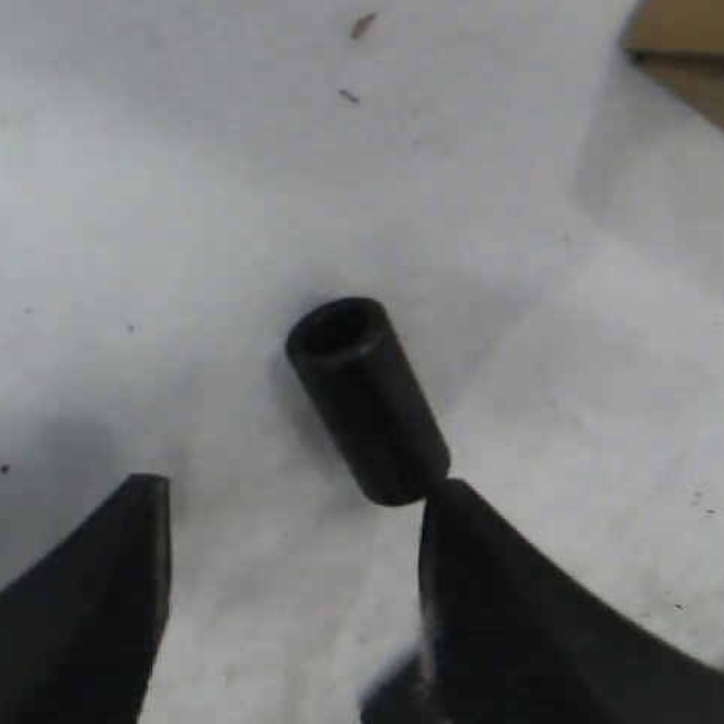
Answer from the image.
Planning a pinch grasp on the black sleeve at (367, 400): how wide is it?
I'd estimate 1.8 centimeters.
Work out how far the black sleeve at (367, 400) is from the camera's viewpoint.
Estimated at 11.8 centimeters.
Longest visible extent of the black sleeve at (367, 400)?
My estimate is 3.8 centimeters.
